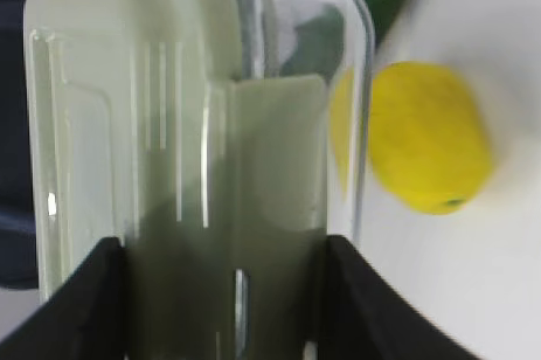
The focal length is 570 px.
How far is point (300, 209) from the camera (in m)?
0.094
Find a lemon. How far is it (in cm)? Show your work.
Pixel: (429, 146)
Opposite edges: (430, 64), (430, 213)
Span in pixels = 213 − 64 = 149 px
Actual span ≈ 6.0 cm
Distance = focal length × actual span / span in pixels = 570 × 6.0 / 149 = 23.0 cm
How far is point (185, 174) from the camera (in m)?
0.091
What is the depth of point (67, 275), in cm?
14.6
